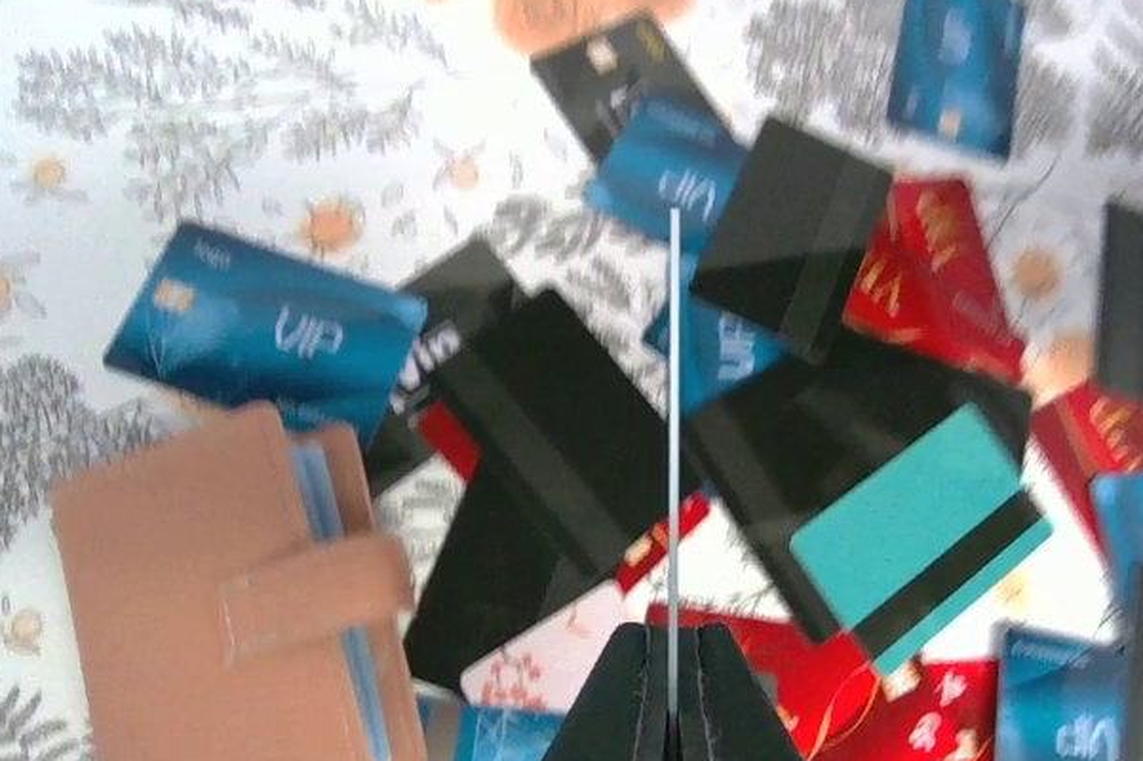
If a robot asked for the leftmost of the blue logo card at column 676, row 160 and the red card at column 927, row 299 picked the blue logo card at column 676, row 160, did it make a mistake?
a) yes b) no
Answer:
b
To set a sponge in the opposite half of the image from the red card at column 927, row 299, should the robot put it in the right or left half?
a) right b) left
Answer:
b
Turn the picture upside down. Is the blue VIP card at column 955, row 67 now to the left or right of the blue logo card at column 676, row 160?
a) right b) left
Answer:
b
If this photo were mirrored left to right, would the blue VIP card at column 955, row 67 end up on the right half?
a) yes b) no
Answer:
b
